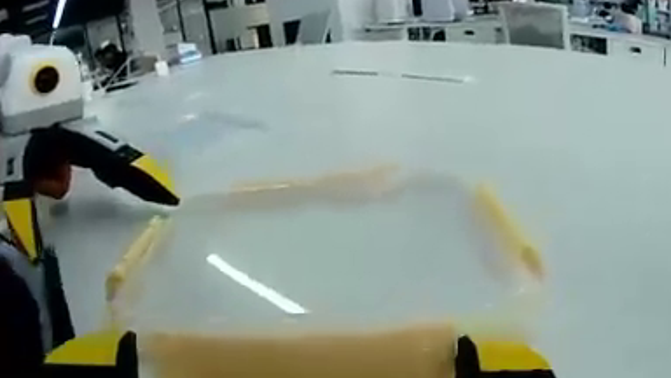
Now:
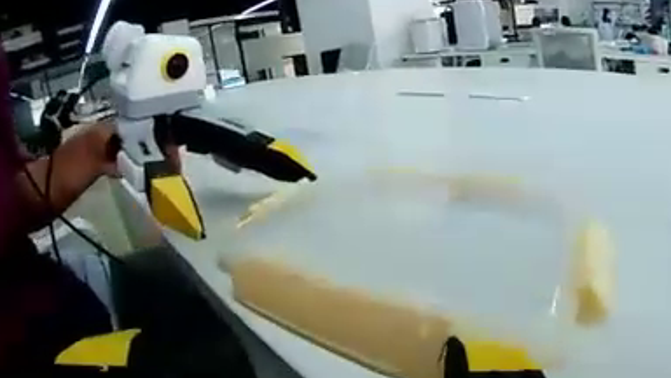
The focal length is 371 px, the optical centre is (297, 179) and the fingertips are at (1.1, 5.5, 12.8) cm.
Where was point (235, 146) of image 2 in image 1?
[106, 161]
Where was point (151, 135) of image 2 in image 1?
[22, 152]
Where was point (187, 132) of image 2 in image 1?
[59, 147]
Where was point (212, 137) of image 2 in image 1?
[86, 152]
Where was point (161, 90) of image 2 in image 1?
[34, 104]
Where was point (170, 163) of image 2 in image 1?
[34, 181]
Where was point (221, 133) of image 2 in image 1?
[94, 148]
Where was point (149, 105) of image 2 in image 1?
[23, 120]
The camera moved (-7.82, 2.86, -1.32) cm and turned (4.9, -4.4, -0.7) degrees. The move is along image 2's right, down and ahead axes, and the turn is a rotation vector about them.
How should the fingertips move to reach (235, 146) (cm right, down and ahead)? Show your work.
Same point in image 1: (106, 161)
Lens distortion: too large to triangulate
Depth ≈ 30.8 cm
Right of the camera ≈ -5.3 cm
Down from the camera ≈ -2.8 cm
Offset = (right, down, depth) − fingertips = (-5.3, -2.8, 30.8) − (1.1, 5.5, 12.8) = (-6.4, -8.3, 18.0) cm
Is that point where the fingertips would close? no
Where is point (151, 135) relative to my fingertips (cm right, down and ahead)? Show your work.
Same point in image 1: (22, 152)
Lens distortion: too large to triangulate
Depth ≈ 28.4 cm
Right of the camera ≈ -11.9 cm
Down from the camera ≈ -3.6 cm
Offset = (right, down, depth) − fingertips = (-11.9, -3.6, 28.4) − (1.1, 5.5, 12.8) = (-13.0, -9.1, 15.6) cm
Is that point where the fingertips would close? no
